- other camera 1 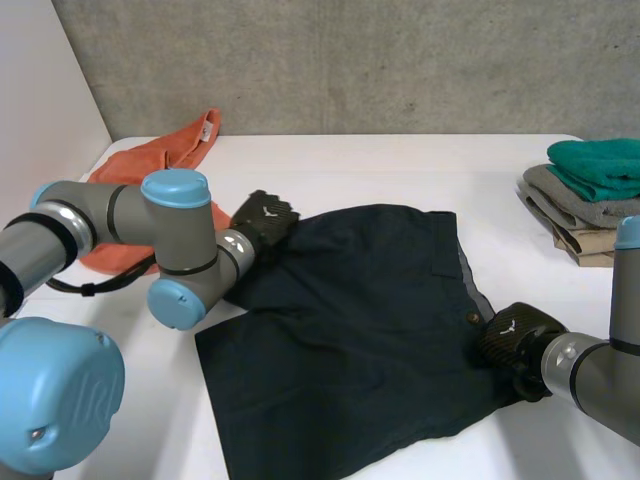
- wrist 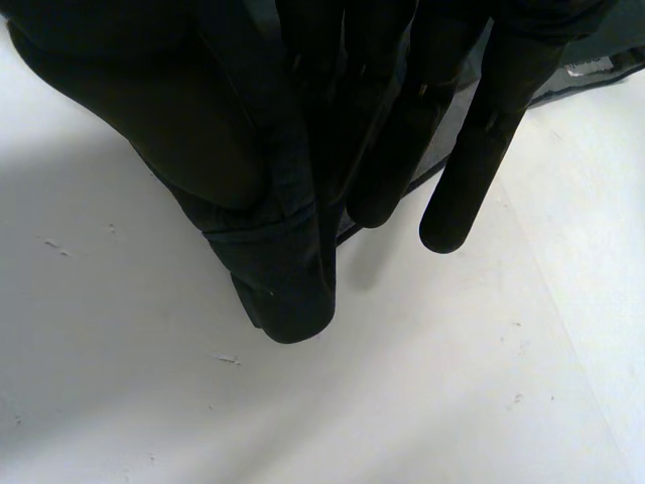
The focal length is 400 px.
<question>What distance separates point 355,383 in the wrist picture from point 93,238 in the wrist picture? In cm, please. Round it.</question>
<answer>11 cm</answer>
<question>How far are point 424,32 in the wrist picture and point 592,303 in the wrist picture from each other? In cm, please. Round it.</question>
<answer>19 cm</answer>
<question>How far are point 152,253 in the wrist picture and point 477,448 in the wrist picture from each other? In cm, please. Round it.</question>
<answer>15 cm</answer>
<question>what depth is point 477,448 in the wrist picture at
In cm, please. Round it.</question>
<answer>17 cm</answer>
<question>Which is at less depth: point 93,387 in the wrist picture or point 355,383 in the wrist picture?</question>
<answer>point 93,387 in the wrist picture</answer>
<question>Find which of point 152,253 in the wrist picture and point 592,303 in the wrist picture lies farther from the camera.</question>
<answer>point 592,303 in the wrist picture</answer>
